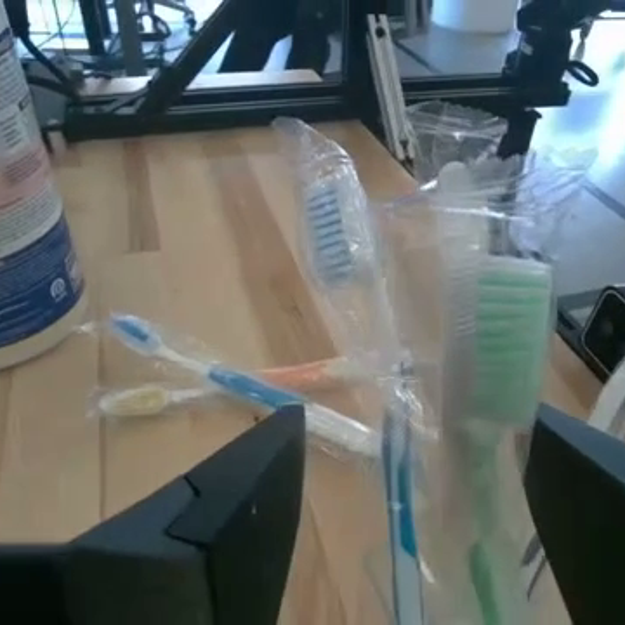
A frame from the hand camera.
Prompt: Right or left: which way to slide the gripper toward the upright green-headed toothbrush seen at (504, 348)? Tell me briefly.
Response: I'd say right.

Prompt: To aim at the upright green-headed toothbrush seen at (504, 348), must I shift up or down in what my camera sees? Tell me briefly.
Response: Move the hand up.

